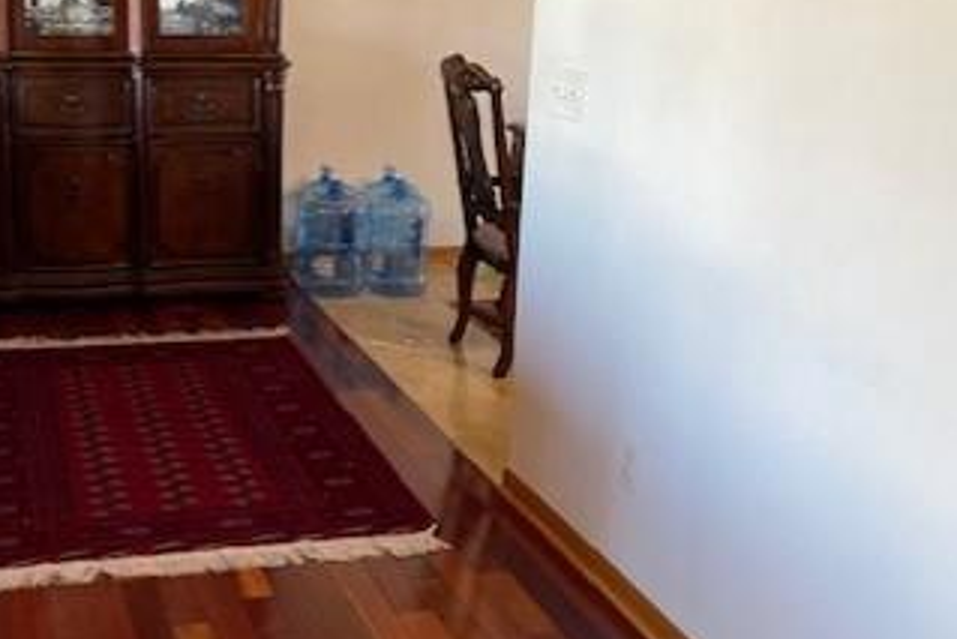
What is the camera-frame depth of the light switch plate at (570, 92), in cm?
320.4
